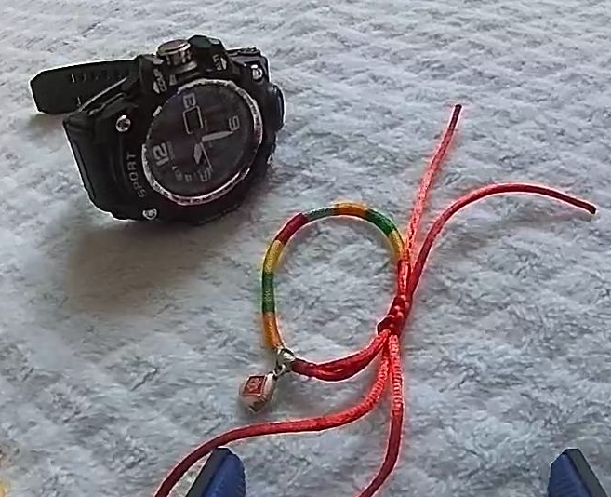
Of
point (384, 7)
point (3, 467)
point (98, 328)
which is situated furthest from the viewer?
point (384, 7)

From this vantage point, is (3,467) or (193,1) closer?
(3,467)

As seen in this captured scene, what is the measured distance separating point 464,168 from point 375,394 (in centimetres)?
7.8

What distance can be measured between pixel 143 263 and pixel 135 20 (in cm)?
17.9

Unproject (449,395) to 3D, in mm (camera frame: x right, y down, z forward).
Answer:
(31, 32, 119)

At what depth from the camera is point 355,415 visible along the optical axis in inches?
4.56

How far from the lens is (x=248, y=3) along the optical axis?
0.267 metres

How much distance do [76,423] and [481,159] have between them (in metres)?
0.135

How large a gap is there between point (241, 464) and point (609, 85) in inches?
7.04

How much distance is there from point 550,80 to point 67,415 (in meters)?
0.190

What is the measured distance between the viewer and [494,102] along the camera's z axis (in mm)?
184

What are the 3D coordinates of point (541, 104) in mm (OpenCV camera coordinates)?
(79, -52, 181)

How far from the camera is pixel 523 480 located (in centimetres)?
10.4

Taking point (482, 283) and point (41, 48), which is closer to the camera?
point (482, 283)

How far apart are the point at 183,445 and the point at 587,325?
0.099 metres

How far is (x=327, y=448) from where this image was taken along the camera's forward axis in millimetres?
116

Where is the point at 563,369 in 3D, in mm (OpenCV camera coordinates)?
(58, 27, 118)

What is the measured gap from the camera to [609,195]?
0.150 meters

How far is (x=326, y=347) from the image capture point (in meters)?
0.133

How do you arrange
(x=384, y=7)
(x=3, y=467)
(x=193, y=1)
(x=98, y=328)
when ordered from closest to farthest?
(x=3, y=467)
(x=98, y=328)
(x=384, y=7)
(x=193, y=1)

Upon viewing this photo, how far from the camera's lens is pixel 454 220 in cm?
15.2

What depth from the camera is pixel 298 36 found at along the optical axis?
22.9 cm

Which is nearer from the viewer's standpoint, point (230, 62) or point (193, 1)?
point (230, 62)
